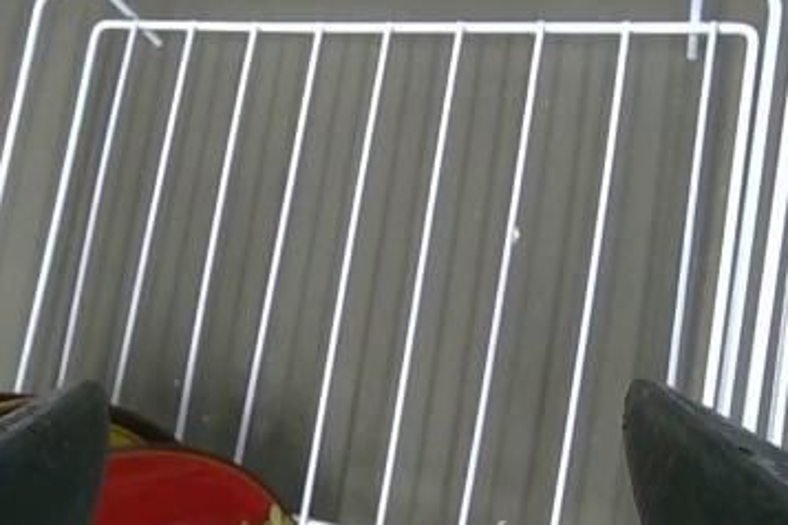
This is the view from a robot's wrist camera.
I need to line up with the red plate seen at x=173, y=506. How far sideways? (in m) Answer in JSON. Positive means right.
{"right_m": -0.065}
Tell me how much farther the gripper must advance to line up with the red plate. (in m) Answer in JSON.
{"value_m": 0.044}
